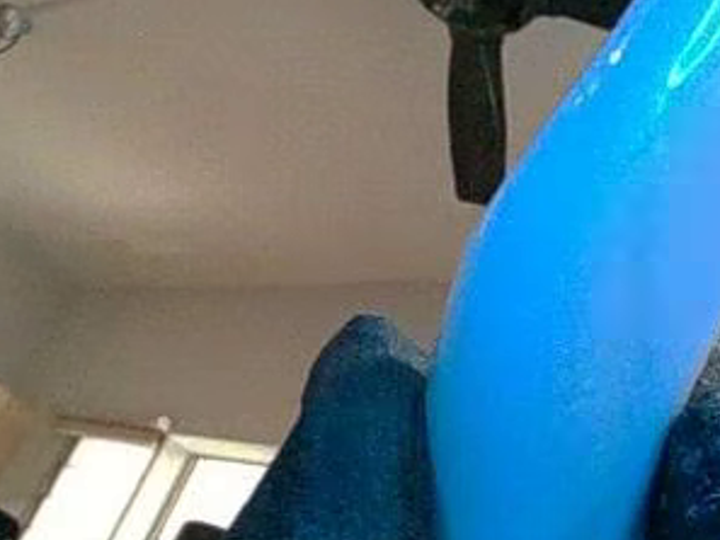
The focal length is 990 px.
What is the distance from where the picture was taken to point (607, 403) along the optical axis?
73 millimetres

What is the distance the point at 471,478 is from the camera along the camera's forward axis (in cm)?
7.5

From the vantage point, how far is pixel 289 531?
0.212 feet

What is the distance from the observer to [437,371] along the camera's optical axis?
0.079 m

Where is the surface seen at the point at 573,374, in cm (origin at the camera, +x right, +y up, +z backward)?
(1.6, -0.8, -7.3)

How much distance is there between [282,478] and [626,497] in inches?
1.02

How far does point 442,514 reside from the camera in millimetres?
75

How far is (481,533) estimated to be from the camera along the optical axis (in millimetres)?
74

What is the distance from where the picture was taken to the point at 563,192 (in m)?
0.074

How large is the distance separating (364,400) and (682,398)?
2.5 centimetres

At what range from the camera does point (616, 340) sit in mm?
73

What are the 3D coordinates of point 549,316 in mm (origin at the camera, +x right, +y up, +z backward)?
(14, -3, -73)

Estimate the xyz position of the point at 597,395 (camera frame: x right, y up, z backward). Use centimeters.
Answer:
(1.8, -0.9, -7.3)

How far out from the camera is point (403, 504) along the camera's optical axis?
0.070 metres

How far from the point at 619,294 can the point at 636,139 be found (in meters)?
0.012
